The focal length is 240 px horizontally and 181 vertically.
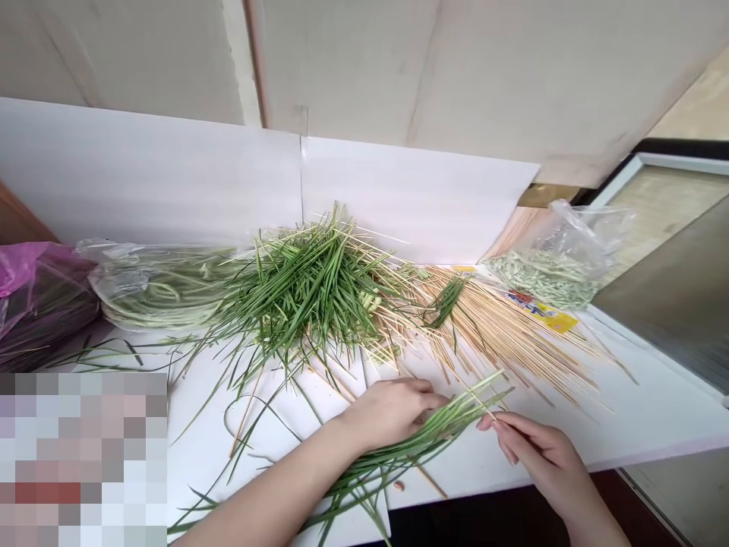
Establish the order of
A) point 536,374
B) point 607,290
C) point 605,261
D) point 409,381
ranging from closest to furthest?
point 409,381, point 536,374, point 605,261, point 607,290

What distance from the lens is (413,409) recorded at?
0.881ft

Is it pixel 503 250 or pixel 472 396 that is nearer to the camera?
pixel 472 396

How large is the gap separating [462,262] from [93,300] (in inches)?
32.20

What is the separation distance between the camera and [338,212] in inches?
21.46

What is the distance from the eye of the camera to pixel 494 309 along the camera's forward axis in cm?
54.3

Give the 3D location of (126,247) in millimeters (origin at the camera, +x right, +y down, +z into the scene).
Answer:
(-381, -55, 390)

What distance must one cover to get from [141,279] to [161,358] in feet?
0.576

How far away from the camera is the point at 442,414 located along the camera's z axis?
10.12 inches

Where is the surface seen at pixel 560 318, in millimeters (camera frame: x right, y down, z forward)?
(439, 135, 537)

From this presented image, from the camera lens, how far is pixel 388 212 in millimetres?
585

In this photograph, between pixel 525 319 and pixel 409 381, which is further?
pixel 525 319

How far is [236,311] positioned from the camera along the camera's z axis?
429mm

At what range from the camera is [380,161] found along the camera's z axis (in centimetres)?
49.9

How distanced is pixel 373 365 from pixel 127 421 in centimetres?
40.5

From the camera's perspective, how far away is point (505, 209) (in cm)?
61.1

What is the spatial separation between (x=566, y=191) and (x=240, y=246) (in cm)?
87.8

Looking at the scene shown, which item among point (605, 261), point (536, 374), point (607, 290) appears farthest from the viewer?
point (607, 290)

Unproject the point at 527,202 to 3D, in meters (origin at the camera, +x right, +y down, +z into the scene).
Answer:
(0.410, -0.239, 0.614)

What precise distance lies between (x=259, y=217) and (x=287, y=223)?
5.8cm

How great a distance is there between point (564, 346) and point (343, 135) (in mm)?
692

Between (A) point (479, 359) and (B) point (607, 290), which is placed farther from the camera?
(B) point (607, 290)

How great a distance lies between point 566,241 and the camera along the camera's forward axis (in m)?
0.527
